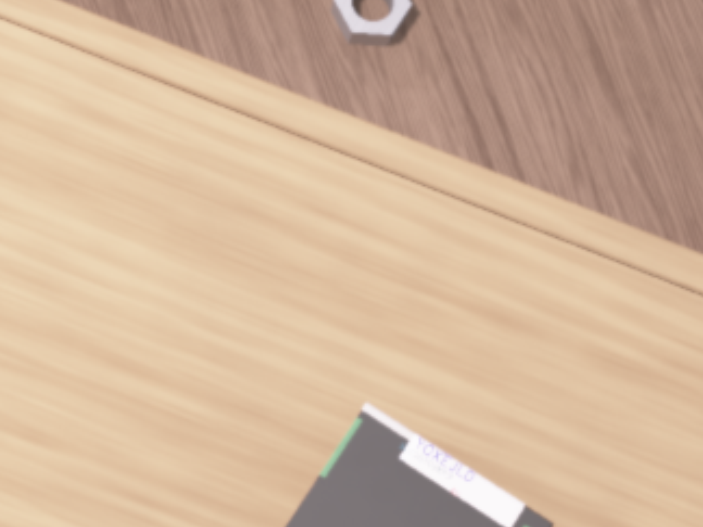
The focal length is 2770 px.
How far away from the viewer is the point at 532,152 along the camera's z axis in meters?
1.58

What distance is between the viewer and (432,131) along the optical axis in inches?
62.01

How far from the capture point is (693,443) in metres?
0.96

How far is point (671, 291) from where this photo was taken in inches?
38.20

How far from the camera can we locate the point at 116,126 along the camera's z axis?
0.96m

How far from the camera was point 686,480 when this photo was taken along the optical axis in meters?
0.95

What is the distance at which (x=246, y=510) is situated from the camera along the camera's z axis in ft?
3.07

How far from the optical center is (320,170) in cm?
96.9

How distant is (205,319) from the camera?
3.118ft
